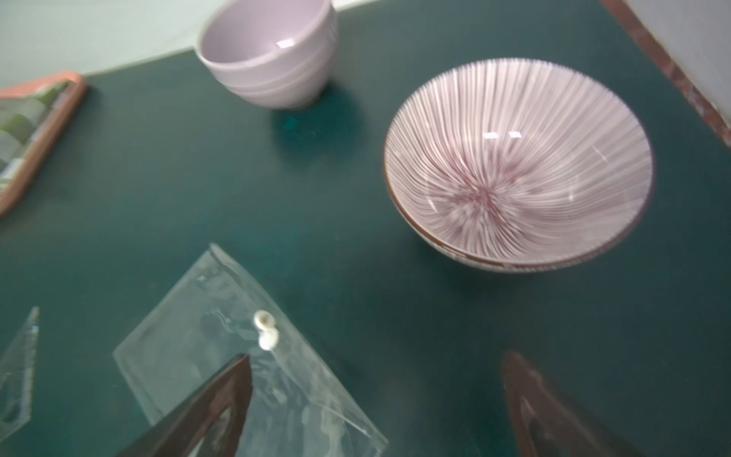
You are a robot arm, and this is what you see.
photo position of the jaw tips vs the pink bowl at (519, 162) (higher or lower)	lower
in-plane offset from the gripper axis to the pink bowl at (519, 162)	right by 9.1 centimetres, then up by 4.6 centimetres
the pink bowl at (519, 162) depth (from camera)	16.5 centimetres
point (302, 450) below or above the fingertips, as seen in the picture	below
